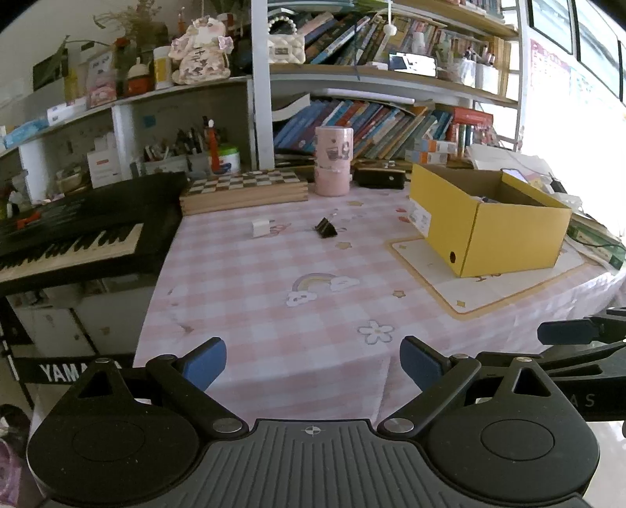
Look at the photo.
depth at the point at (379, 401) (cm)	33.3
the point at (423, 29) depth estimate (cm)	65.5
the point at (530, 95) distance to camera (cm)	104.1
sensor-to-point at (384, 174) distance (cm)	71.3
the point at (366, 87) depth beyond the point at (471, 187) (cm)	29.0
